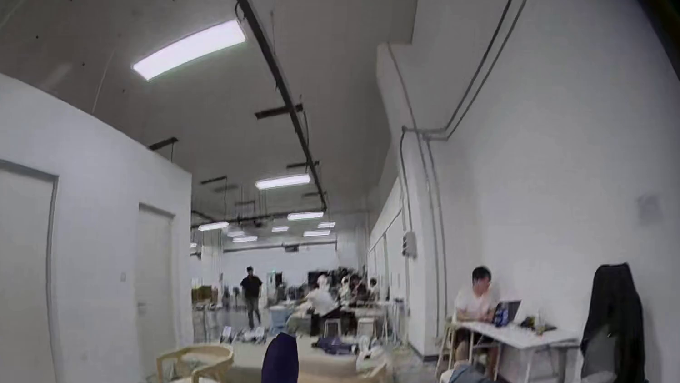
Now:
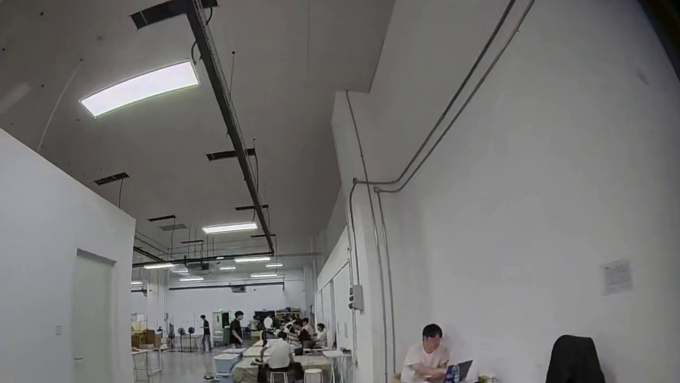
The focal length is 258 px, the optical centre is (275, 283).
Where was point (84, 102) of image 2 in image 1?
[135, 66]
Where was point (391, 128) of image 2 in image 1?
[435, 78]
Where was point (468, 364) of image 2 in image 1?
[517, 304]
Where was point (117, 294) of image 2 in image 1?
[177, 246]
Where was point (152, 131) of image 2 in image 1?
[198, 95]
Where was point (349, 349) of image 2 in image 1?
[401, 298]
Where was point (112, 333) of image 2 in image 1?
[173, 282]
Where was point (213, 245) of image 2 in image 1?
[266, 206]
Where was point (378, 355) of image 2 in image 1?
[430, 300]
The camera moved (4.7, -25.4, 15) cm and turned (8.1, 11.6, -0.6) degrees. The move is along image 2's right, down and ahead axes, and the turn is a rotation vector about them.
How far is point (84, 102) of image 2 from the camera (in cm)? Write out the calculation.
Match in image 1: (135, 66)
Lens distortion: too large to triangulate
Depth by eye ≈ 155.3 cm
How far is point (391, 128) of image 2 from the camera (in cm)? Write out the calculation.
Match in image 1: (435, 78)
Lens distortion: too large to triangulate
Depth by eye ≈ 327.8 cm
